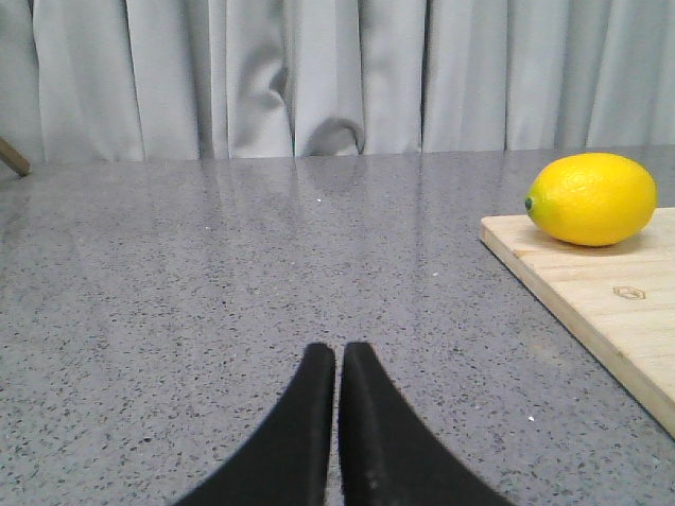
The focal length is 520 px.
point (x=658, y=65) distance to camera - 721mm.
point (x=650, y=394) depth - 236mm.
camera range to point (x=324, y=225) - 464mm.
